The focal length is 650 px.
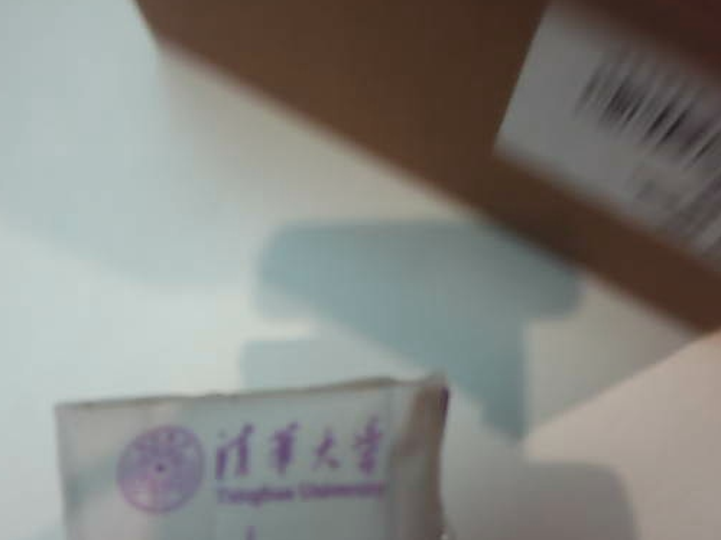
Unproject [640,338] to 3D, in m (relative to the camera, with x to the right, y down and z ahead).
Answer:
(0.072, 0.018, 0.171)

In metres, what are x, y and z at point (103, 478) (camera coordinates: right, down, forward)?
(-0.030, 0.024, 0.075)

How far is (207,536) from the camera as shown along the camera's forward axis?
0.073 m

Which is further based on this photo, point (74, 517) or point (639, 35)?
point (639, 35)

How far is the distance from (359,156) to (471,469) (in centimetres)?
8.9

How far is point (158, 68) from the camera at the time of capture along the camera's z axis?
0.192 meters

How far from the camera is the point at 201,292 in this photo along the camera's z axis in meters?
0.175

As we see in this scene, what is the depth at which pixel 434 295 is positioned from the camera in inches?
6.86

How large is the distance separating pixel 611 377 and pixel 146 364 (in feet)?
0.394

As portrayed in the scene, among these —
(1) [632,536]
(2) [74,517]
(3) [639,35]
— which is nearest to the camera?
(2) [74,517]

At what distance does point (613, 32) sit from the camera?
10.4 cm

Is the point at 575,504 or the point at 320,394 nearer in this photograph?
the point at 320,394

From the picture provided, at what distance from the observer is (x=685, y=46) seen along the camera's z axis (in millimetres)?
100

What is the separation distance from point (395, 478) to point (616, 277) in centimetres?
11.2

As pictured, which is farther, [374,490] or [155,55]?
[155,55]

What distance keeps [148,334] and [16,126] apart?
0.241ft

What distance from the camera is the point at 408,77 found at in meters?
0.142

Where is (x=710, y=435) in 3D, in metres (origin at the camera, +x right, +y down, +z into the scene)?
(0.087, 0.041, 0.164)

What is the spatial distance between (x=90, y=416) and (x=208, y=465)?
0.016 m

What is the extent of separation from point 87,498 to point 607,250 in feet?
0.416

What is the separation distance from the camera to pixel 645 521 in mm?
159

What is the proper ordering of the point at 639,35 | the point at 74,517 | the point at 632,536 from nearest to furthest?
the point at 74,517, the point at 639,35, the point at 632,536

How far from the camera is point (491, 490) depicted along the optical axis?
161 mm
